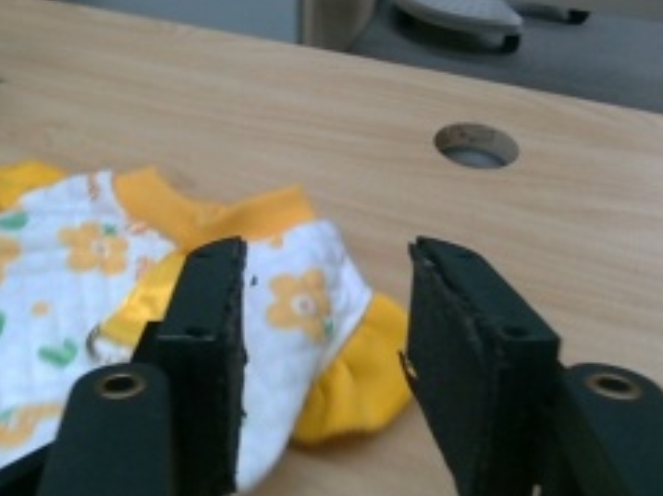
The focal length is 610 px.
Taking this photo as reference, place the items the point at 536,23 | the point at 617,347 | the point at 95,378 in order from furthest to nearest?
1. the point at 536,23
2. the point at 617,347
3. the point at 95,378

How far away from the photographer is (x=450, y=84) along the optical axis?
42.0 cm

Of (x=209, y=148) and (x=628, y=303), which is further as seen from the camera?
(x=209, y=148)

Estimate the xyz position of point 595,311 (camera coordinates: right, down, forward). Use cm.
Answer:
(11.3, 2.8, 27.1)

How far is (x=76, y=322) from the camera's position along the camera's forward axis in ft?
0.720

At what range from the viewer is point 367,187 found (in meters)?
0.330

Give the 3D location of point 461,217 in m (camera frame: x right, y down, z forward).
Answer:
(0.065, -0.016, 0.315)

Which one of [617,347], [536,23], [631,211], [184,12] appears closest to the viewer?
[617,347]

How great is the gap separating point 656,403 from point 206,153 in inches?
12.02

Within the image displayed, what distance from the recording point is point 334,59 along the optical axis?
0.441 metres

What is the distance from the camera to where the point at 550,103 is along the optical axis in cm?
40.5

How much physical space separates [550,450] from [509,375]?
1.0 cm

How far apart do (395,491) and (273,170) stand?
7.51 inches

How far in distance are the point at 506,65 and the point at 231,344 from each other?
1.695 m

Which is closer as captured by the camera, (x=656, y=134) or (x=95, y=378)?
(x=95, y=378)

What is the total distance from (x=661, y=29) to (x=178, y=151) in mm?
1912

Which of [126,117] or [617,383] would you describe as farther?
[126,117]

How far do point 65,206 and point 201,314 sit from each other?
0.205 m

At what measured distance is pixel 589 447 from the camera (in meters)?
0.065

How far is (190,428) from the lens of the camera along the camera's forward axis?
0.073 metres

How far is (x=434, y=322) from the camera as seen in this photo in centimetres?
9.5

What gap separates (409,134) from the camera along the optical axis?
1.218ft

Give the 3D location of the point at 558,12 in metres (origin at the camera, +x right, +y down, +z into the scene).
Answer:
(0.684, -0.717, 1.893)
